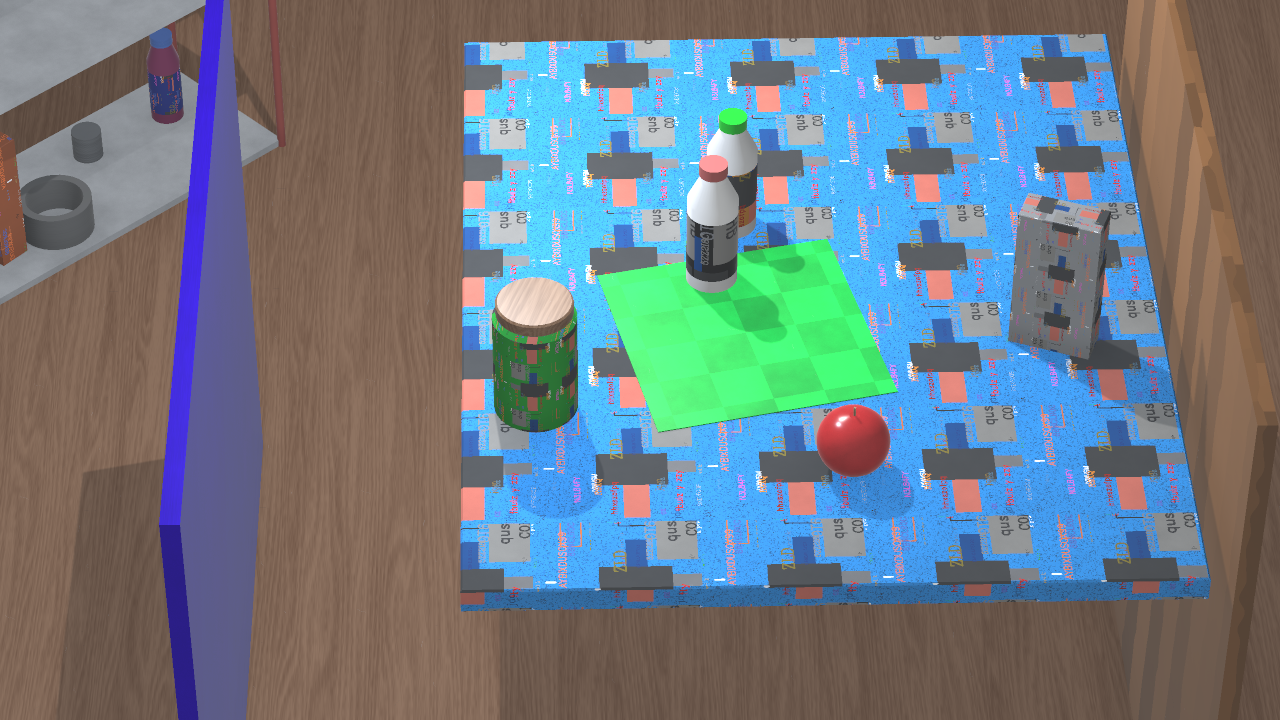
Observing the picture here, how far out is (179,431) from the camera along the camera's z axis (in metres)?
4.023

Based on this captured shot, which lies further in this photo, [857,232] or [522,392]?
[857,232]

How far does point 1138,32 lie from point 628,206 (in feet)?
2.044

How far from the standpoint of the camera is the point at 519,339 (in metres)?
4.097

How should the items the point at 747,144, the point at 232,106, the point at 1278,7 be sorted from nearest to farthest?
the point at 747,144 < the point at 232,106 < the point at 1278,7

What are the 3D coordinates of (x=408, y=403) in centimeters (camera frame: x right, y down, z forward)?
(-29.0, 5.4, 514.9)

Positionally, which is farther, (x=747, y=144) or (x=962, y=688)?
(x=962, y=688)

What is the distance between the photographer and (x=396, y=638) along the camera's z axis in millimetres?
4833

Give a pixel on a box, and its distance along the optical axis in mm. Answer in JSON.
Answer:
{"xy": [1058, 275], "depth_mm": 4211}

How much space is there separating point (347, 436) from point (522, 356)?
1029mm

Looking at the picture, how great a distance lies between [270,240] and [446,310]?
27.5cm

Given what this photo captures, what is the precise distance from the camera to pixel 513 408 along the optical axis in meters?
4.158

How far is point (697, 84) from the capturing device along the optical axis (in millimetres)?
4625

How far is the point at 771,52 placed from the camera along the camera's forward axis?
4.671m

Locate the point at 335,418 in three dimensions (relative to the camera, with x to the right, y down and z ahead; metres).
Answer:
(-0.379, 0.073, 5.127)

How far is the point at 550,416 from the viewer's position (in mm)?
4161

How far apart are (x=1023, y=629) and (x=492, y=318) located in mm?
1006

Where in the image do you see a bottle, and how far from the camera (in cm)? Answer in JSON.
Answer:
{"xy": [712, 228], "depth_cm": 428.9}

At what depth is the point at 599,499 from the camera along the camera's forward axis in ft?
13.464
